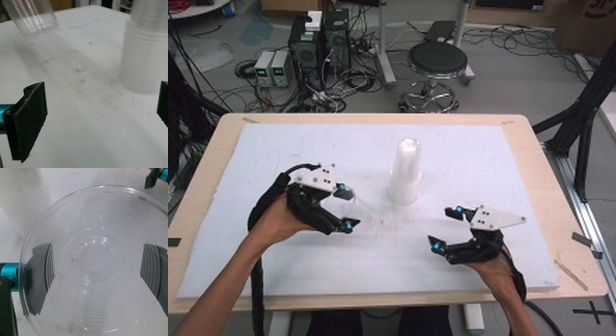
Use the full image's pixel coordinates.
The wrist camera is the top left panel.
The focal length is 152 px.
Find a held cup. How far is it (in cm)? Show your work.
Pixel: (30, 16)
Edges: (12, 19), (56, 19)
Span in the image = 56 - 12 = 44 px
Physical span ≈ 5.5 cm
Depth = focal length × physical span / span in the image = 152 × 5.5 / 44 = 19.0 cm
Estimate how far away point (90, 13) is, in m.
0.549
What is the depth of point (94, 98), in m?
0.214
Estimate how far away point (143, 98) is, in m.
0.213
